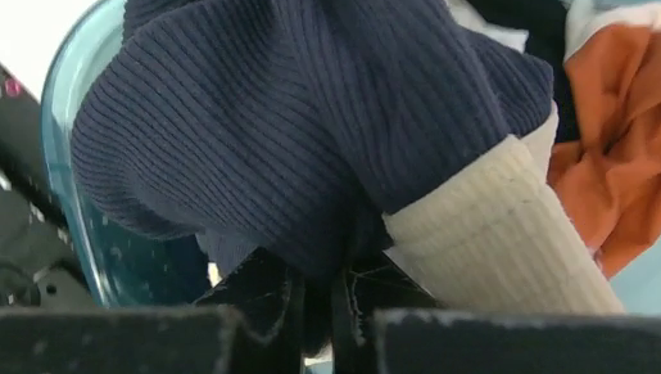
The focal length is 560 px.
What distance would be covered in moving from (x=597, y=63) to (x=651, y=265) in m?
0.14

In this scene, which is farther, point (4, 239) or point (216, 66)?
point (4, 239)

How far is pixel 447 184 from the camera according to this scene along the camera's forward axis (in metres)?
0.09

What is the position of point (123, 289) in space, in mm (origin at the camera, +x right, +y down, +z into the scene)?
(-104, 52, 284)

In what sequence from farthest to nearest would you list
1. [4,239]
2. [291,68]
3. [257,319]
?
[4,239] → [291,68] → [257,319]

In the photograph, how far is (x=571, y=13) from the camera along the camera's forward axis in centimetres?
31.2

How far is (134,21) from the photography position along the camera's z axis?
0.12 metres

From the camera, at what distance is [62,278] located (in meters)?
0.34

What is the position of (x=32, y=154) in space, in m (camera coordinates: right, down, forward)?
(-0.184, -0.020, 0.340)

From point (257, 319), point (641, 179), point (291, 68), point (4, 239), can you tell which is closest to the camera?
point (257, 319)

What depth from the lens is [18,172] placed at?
1.111ft

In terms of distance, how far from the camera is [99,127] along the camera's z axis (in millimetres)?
106

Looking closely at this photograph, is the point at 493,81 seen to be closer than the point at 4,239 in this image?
Yes

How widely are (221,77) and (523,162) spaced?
5.3 centimetres

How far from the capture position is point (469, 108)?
0.09 m

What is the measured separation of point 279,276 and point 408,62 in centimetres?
4.0

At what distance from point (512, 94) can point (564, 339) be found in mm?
80

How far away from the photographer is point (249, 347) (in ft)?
0.14

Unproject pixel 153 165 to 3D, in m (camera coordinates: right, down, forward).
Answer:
(-0.033, -0.004, 0.104)

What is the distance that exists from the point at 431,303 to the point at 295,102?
40 millimetres

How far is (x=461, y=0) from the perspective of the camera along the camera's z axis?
0.29 meters

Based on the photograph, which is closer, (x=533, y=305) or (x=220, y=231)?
(x=533, y=305)
